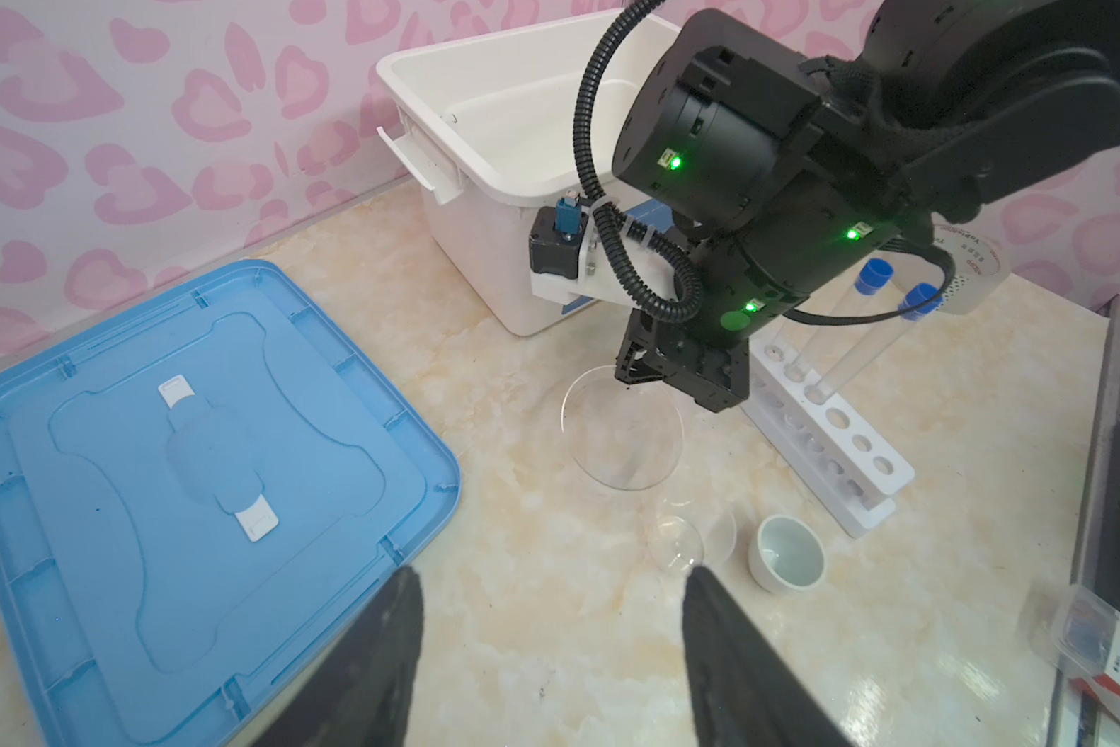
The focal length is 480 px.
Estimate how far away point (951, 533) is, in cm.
36.4
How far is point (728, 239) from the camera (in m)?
0.244
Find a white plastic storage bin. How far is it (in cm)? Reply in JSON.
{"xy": [483, 93], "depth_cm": 49.0}
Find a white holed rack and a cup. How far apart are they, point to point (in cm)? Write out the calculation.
White holed rack: pixel (846, 462), depth ≈ 34.5 cm
Cup: pixel (785, 544), depth ≈ 32.8 cm
Difference in the image plane ≈ 7.2 cm
Depth difference = 34.5 - 32.8 = 1.7 cm
Total distance = √(difference in the image plane² + depth difference²) = √(7.2² + 1.7²) = 7.4 cm
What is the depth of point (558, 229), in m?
0.273
